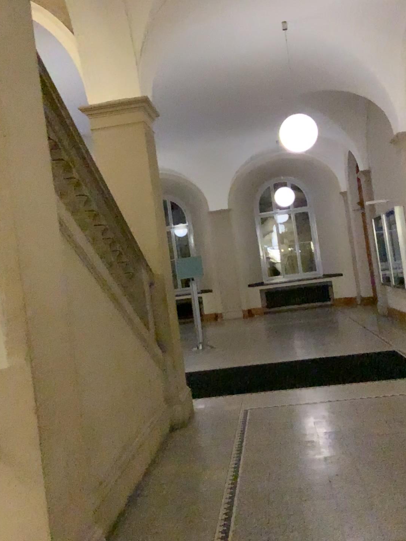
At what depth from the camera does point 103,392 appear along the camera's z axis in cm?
401

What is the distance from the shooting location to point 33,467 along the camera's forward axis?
251 cm

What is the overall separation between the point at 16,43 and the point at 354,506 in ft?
10.2

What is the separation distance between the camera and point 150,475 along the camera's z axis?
175 inches

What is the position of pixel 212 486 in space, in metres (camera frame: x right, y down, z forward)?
(0.06, 1.46, 4.08)

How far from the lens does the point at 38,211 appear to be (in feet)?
9.18

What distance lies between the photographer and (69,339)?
127 inches

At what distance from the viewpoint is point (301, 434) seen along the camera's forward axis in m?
5.02

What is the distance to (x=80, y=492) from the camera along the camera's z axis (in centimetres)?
289

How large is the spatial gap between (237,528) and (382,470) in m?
1.16

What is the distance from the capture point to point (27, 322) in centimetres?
260

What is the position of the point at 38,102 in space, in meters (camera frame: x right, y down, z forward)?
(-0.84, -0.87, 3.02)

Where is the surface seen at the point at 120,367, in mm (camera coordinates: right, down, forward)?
(-624, 726, 4494)

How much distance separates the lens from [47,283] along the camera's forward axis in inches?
107
